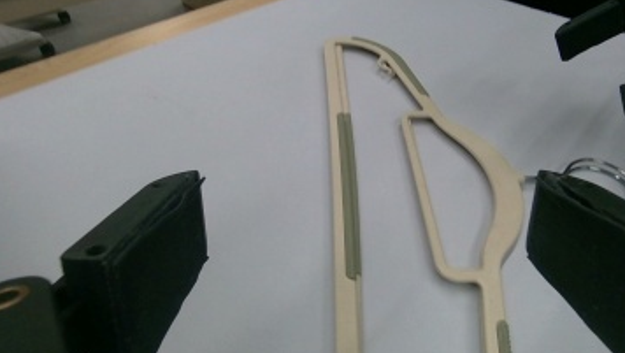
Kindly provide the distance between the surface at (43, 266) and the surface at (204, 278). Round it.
10cm
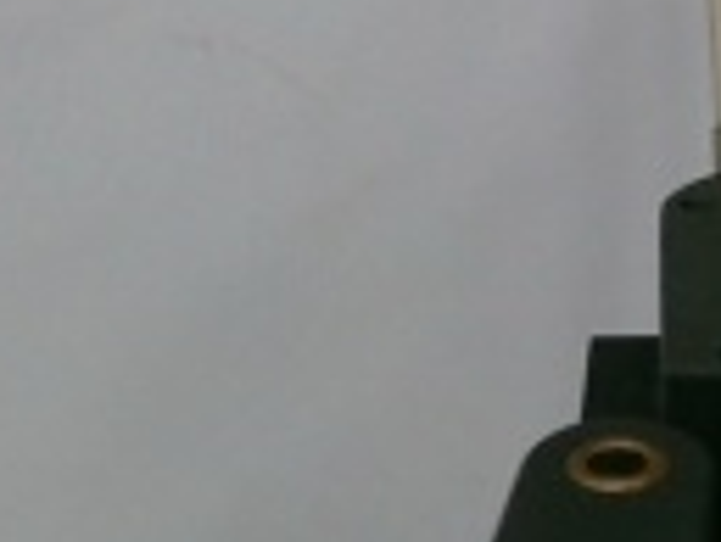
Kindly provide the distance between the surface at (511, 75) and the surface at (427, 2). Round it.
4cm
